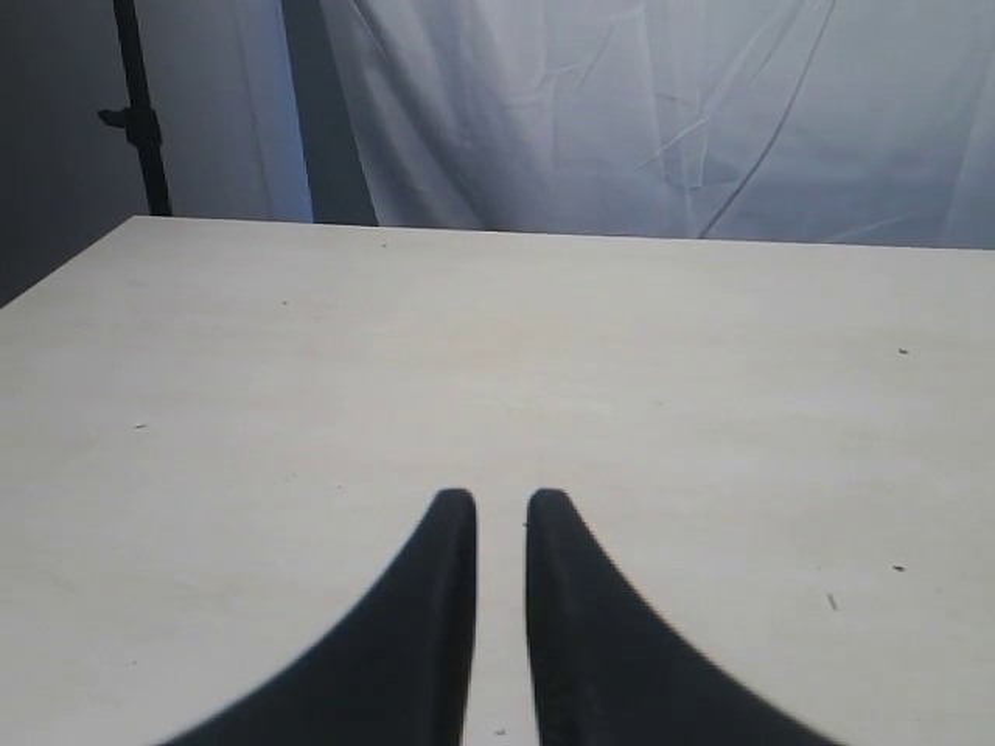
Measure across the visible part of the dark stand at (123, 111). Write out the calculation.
Actual size ≈ 4.6 cm
Endpoints: (100, 116), (150, 106)
Size in the image = √((150 - 100)² + (116 - 106)²) = 51 px
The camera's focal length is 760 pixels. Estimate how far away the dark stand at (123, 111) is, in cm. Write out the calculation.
Distance = focal length · actual size / size in the image = 760 · 4.6 / 51 = 68.5 cm
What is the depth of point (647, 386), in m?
0.480
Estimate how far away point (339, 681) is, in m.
0.068
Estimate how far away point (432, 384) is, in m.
0.481
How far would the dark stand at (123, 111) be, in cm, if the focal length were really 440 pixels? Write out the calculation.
Distance = focal length · actual size / size in the image = 440 · 4.6 / 51 = 39.7 cm
